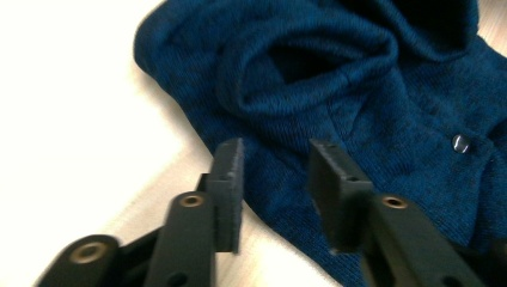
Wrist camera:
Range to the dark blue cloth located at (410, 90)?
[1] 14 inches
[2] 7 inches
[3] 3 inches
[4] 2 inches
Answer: [2]
